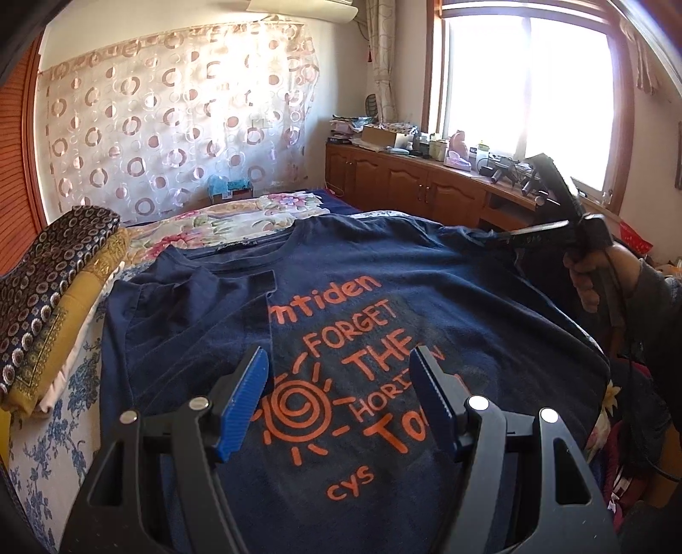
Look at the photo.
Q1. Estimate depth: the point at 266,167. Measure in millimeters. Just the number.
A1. 1885

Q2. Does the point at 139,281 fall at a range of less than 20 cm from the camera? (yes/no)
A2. No

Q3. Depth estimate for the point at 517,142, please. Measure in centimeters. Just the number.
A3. 118.6

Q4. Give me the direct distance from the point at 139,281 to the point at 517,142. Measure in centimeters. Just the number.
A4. 187.0

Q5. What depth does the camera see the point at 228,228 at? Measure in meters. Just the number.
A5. 1.046

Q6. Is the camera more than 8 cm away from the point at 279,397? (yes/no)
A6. Yes

